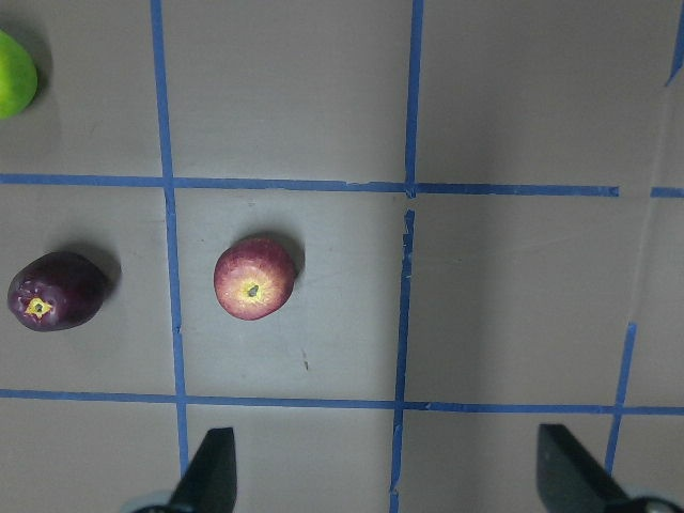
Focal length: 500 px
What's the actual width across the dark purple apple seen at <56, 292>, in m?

0.080

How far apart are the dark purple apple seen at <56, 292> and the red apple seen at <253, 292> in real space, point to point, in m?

0.175

